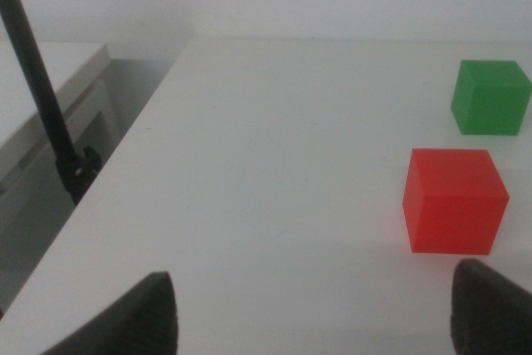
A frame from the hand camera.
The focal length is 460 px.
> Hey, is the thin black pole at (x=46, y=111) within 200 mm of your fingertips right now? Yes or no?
no
